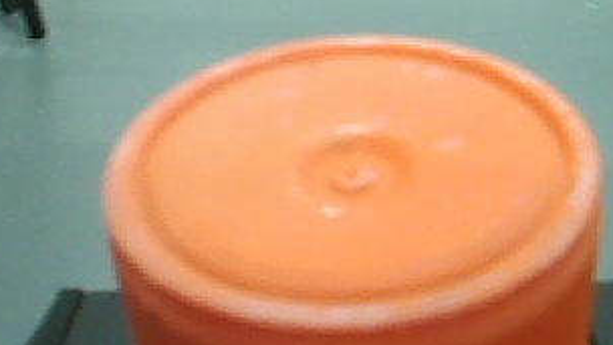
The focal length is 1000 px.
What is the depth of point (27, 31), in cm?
261.8
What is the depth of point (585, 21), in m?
2.705
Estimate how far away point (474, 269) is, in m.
0.073
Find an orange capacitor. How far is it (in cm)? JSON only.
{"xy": [351, 214], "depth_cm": 7.9}
